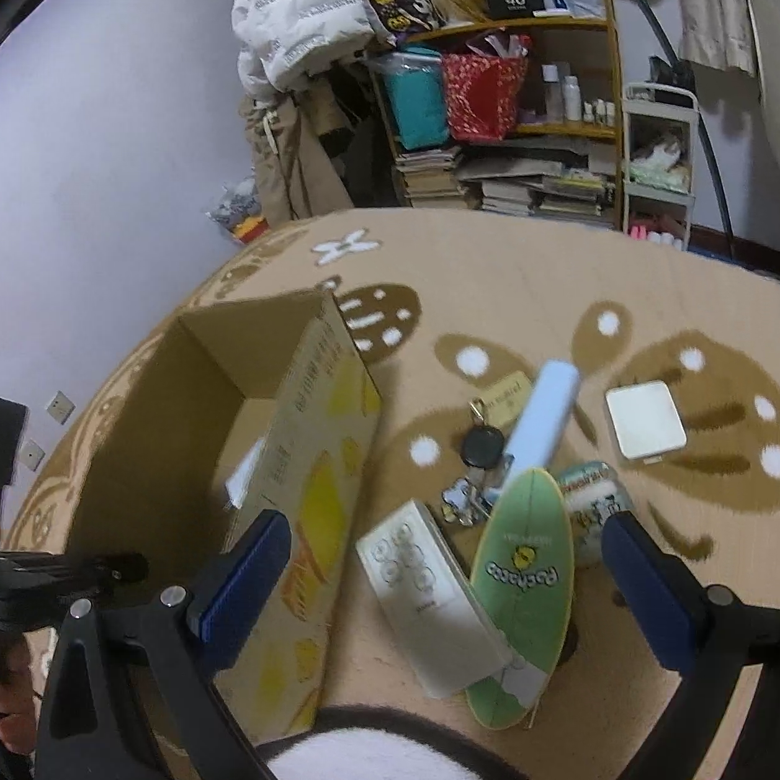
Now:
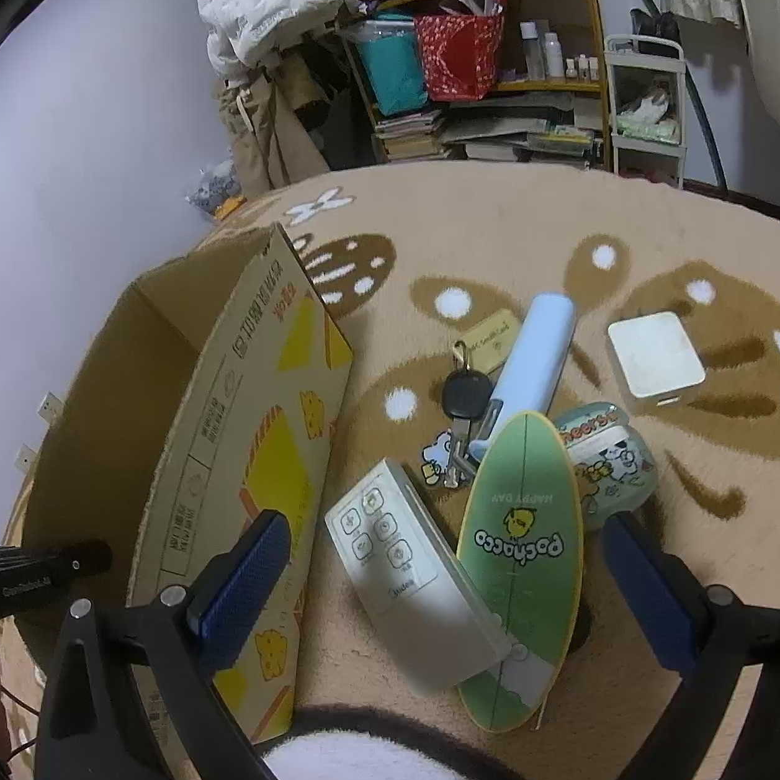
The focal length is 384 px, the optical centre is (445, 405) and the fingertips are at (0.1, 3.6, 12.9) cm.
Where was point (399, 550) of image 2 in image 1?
[423, 575]
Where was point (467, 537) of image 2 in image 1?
[480, 567]
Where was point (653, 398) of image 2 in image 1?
[640, 458]
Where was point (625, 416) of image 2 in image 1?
[614, 473]
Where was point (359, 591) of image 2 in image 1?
[385, 608]
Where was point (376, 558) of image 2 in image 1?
[403, 582]
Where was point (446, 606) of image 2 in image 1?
[459, 622]
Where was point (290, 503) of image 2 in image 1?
[330, 533]
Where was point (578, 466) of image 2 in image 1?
[573, 514]
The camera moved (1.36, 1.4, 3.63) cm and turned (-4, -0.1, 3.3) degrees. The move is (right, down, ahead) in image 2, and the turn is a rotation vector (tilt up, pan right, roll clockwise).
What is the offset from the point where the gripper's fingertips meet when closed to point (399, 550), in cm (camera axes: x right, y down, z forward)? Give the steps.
Same point in image 1: (423, 575)
Lens distortion: small
Without the rotation = (423, 575) rotated by (4, 0.1, -3.3) degrees = (433, 545)
Disparity in x = 433 - 399 = 34 px
Pixels from centre = 433 - 445 = -12 px
Depth = (focal length * move right - pixels from centre * move ahead) / disparity = (384 * 1.36 - (-12) * 3.63) / 34 = (522.24 - (-43.56)) / 34 = 565.8 / 34 = 16.6 cm
Right of the camera: about -2.1 cm
Down from the camera: about 6.6 cm
From the fingertips = (right, down, depth) - fingertips = (-2.1, 6.6, 16.6) - (0.1, 3.6, 12.9) = (-2.2, 3.0, 3.7) cm
If I closed now, would that point be between the fingertips? no
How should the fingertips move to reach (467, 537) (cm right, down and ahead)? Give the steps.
Same point in image 1: (480, 567)
Lens distortion: too large to triangulate
Depth: about 16.0 cm
Right of the camera: about 1.0 cm
Down from the camera: about 5.7 cm
From the fingertips = (right, down, depth) - fingertips = (1.0, 5.7, 16.0) - (0.1, 3.6, 12.9) = (0.9, 2.1, 3.1) cm
If I closed now, would that point be between the fingertips? no
